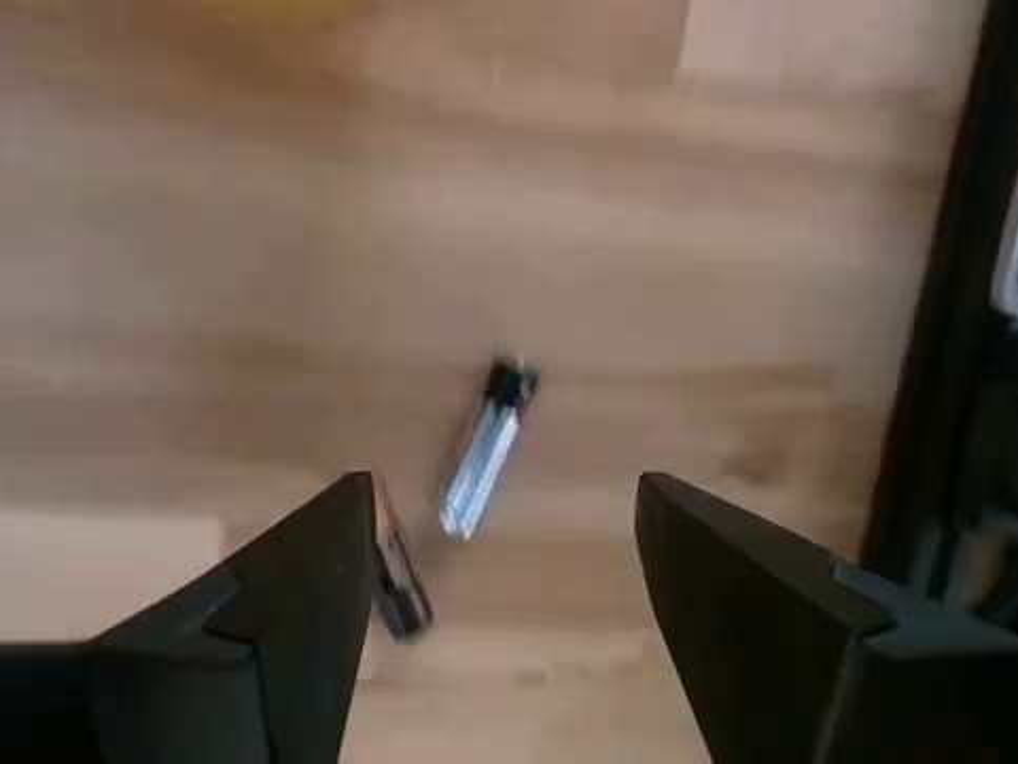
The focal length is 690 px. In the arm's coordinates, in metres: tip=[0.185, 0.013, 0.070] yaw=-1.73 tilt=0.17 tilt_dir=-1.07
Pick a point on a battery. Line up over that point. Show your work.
Battery: pixel (482, 455)
Spot straight below the gripper: (450, 370)
Error right in the picture ≈ 0.009 m
Error up in the picture ≈ -0.025 m
Picture right, in the arm's axes = (cos(yaw), sin(yaw)) = (cos(-1.73), sin(-1.73)) = (-0.159, -0.987)
Picture up, in the arm's axes = (-sin(yaw), cos(yaw)) = (0.987, -0.159)
Move = error right × picture right + error up × picture up = 0.009 × (-0.159, -0.987) + (-0.025) × (0.987, -0.159) = (-0.026, -0.005) m
Target = tip + move = (0.185, 0.013) + (-0.026, -0.005) = (0.159, 0.008) m
Length of the move = √((-0.026)² + (-0.005)²) = 0.026 m
Lined up already (within 0.02 m)? 0.026 ≥ 0.02, so no
